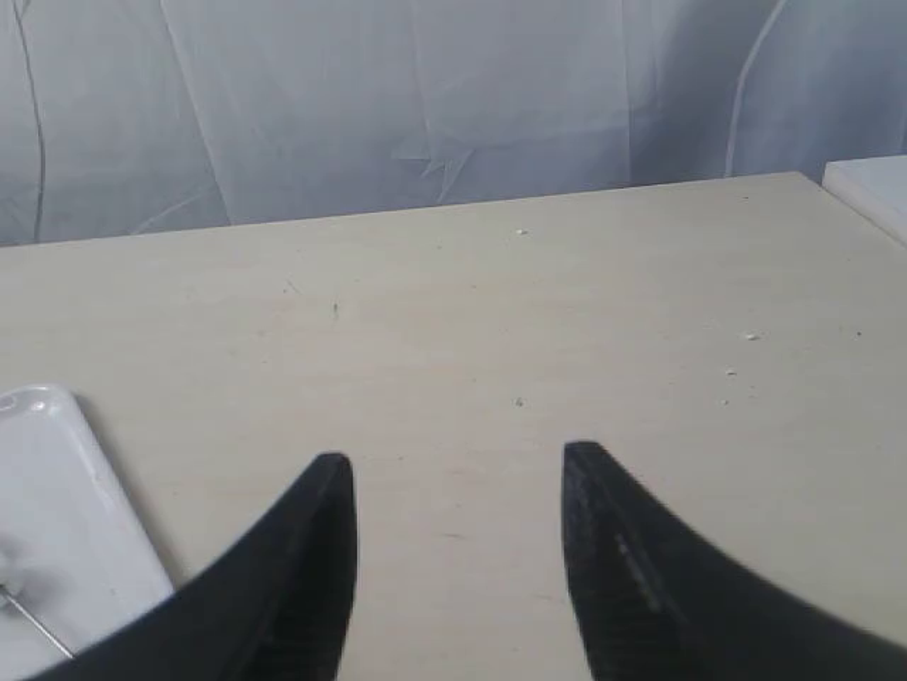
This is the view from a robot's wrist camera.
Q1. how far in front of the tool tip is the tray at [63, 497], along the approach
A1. Roughly 21.1 cm.

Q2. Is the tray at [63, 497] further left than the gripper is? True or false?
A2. True.

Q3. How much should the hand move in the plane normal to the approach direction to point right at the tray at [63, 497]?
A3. Left by 20.1 cm and down by 14.3 cm.

